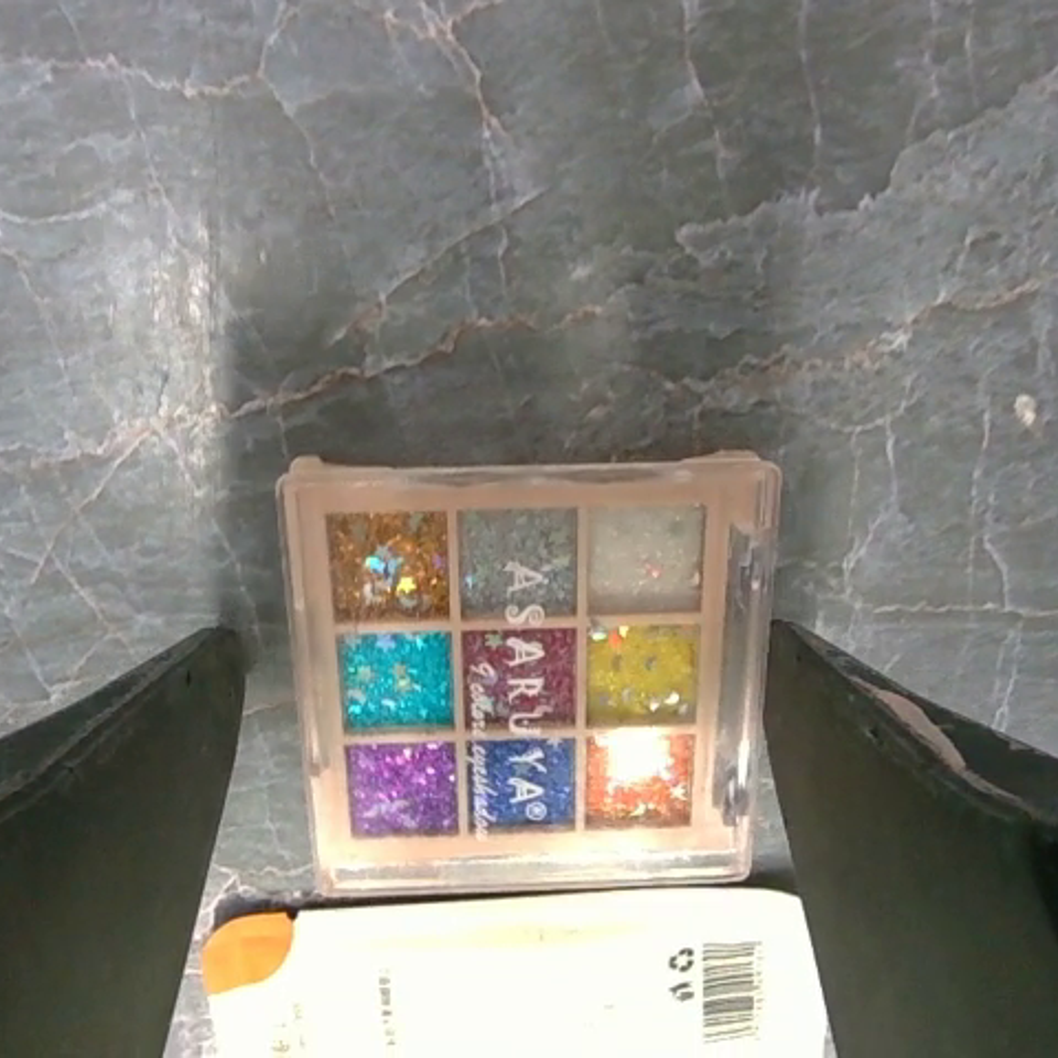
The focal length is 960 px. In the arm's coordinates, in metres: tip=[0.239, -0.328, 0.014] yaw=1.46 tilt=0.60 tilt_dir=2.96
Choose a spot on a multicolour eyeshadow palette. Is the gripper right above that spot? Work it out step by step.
Multicolour eyeshadow palette: at (527, 673)
Going straight down, the gripper lands at: (496, 650)
Gap right in the image ≈ 0.004 m
Gap up in the image ≈ 0.003 m
Image right, in the arm's axes = (cos(yaw), sin(yaw)) = (cos(1.46), sin(1.46)) = (0.111, 0.994)
Image up, in the arm's axes = (-sin(yaw), cos(yaw)) = (-0.994, 0.111)
Move = gap right × image right + gap up × image up = 0.004 × (0.111, 0.994) + 0.003 × (-0.994, 0.111) = (-0.003, 0.004) m
New position = tip + move = (0.239, -0.328) + (-0.003, 0.004) = (0.236, -0.324) m
Distance to move = √((-0.003)² + 0.004²) = 0.005 m
Lined up (within 0.02 m)? 0.005 < 0.02, so yes
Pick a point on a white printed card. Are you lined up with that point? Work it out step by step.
White printed card: at (527, 977)
Going straight down, the gripper lands at: (496, 650)
Gap right in the image ≈ 0.004 m
Gap up in the image ≈ -0.066 m
Image right, in the arm's axes = (cos(yaw), sin(yaw)) = (cos(1.46), sin(1.46)) = (0.111, 0.994)
Image up, in the arm's axes = (-sin(yaw), cos(yaw)) = (-0.994, 0.111)
Move = gap right × image right + gap up × image up = 0.004 × (0.111, 0.994) + (-0.066) × (-0.994, 0.111) = (0.066, -0.003) m
New position = tip + move = (0.239, -0.328) + (0.066, -0.003) = (0.305, -0.331) m
Distance to move = √(0.066² + (-0.003)²) = 0.066 m
Lined up (within 0.02 m)? 0.066 ≥ 0.02, so no
